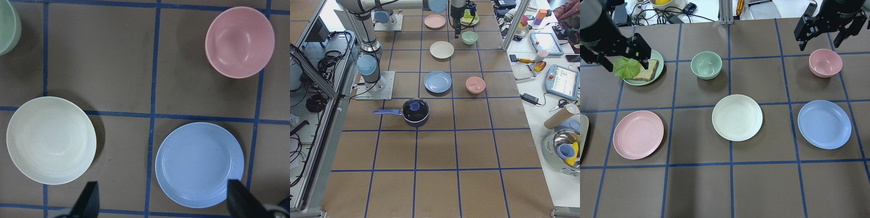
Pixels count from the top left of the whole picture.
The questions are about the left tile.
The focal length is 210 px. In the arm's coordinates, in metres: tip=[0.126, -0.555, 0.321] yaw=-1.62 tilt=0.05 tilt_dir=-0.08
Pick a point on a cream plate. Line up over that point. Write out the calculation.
Cream plate: pixel (51, 140)
Where the gripper would land: (152, 127)
Error right in the image ≈ -0.231 m
Error up in the image ≈ -0.025 m
Image right, in the arm's axes = (cos(yaw), sin(yaw)) = (cos(-1.62), sin(-1.62)) = (-0.049, -0.999)
Image up, in the arm's axes = (-sin(yaw), cos(yaw)) = (0.999, -0.049)
Move = error right × image right + error up × image up = -0.231 × (-0.049, -0.999) + (-0.025) × (0.999, -0.049) = (-0.014, 0.232) m
Target = tip + move = (0.126, -0.555) + (-0.014, 0.232) = (0.112, -0.323) m
Length of the move = √((-0.014)² + 0.232²) = 0.232 m
Lined up before moving (within 0.02 m)? 0.232 ≥ 0.02, so no
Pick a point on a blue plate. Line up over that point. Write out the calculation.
Blue plate: pixel (199, 163)
Where the gripper would land: (152, 127)
Error right in the image ≈ 0.107 m
Error up in the image ≈ -0.089 m
Image right, in the arm's axes = (cos(yaw), sin(yaw)) = (cos(-1.62), sin(-1.62)) = (-0.049, -0.999)
Image up, in the arm's axes = (-sin(yaw), cos(yaw)) = (0.999, -0.049)
Move = error right × image right + error up × image up = 0.107 × (-0.049, -0.999) + (-0.089) × (0.999, -0.049) = (-0.094, -0.103) m
Target = tip + move = (0.126, -0.555) + (-0.094, -0.103) = (0.032, -0.658) m
Length of the move = √((-0.094)² + (-0.103)²) = 0.139 m
Lined up before moving (within 0.02 m)? 0.139 ≥ 0.02, so no
